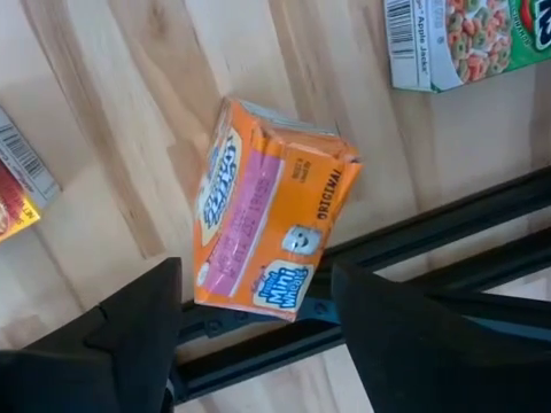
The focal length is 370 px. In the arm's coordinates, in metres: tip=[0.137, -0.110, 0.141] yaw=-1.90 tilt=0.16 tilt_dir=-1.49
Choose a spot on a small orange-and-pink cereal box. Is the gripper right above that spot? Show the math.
Small orange-and-pink cereal box: pixel (273, 207)
Spot straight below the gripper: (245, 249)
Gap right in the image ≈ 0.010 m
Gap up in the image ≈ 0.015 m
Image right, in the arm's axes = (cos(yaw), sin(yaw)) = (cos(-1.90), sin(-1.90)) = (-0.323, -0.946)
Image up, in the arm's axes = (-sin(yaw), cos(yaw)) = (0.946, -0.323)
Move = gap right × image right + gap up × image up = 0.010 × (-0.323, -0.946) + 0.015 × (0.946, -0.323) = (0.011, -0.014) m
New position = tip + move = (0.137, -0.110) + (0.011, -0.014) = (0.148, -0.124) m
Distance to move = √(0.011² + (-0.014)²) = 0.018 m
Lined up (within 0.02 m)? 0.018 < 0.02, so yes
